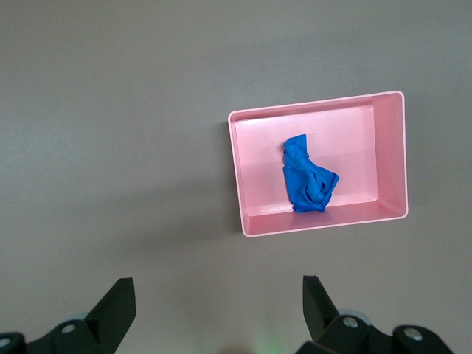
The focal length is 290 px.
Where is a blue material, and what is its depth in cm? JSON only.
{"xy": [310, 184], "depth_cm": 55.8}
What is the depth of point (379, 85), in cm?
59.1
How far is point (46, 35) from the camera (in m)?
0.579
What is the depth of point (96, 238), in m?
0.648
